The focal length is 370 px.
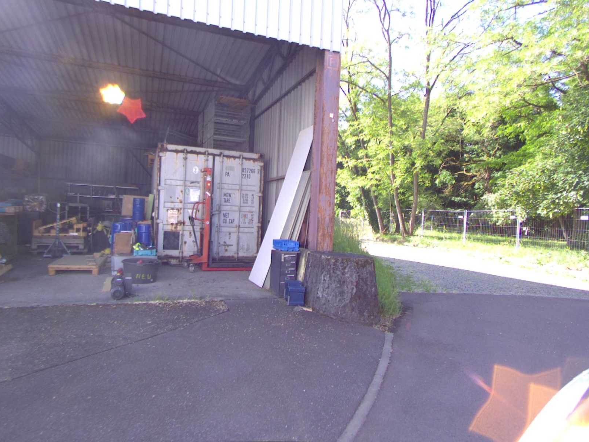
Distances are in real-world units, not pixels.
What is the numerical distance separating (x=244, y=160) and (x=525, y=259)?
11.7 metres

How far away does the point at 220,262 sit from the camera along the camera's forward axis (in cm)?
770

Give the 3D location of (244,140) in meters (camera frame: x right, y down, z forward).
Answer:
(-1.59, -2.42, 11.40)

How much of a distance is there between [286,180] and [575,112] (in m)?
10.9

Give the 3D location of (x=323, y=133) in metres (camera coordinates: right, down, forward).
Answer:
(0.47, -1.37, 6.00)

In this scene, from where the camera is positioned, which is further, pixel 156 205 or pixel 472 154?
pixel 472 154

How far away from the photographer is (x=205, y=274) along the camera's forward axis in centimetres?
713

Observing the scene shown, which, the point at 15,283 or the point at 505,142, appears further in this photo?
the point at 505,142

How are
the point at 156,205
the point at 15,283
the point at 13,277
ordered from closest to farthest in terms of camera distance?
the point at 15,283 → the point at 13,277 → the point at 156,205

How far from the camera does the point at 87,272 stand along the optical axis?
256 inches

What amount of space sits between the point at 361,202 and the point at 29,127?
22029mm

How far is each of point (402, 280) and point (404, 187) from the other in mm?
15134

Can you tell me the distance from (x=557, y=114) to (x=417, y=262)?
6.64m

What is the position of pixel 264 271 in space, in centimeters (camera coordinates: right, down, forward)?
(-54, 86, 646)

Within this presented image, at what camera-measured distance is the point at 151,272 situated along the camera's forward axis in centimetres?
602

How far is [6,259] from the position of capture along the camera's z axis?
239 inches

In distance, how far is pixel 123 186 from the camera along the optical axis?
16.8 m

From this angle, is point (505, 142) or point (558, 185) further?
point (505, 142)

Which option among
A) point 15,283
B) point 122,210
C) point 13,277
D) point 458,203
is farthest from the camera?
point 458,203

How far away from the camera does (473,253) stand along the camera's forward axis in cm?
1628

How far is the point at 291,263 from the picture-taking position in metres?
5.73

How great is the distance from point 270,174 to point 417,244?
14.9 m

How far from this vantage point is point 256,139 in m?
10.2
